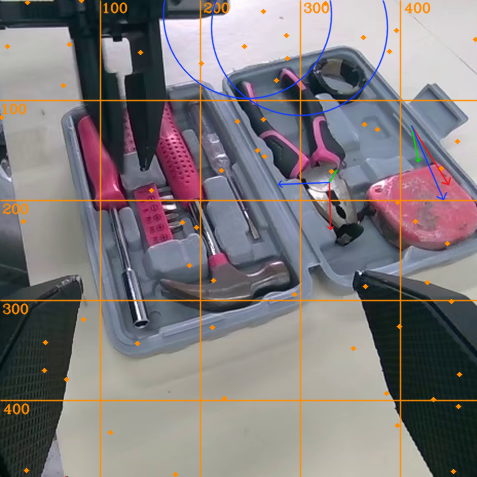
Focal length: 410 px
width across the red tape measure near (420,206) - 0.060 meters.
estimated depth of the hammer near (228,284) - 0.236 meters.
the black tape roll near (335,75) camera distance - 0.340 meters.
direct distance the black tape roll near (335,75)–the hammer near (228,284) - 0.221 meters.
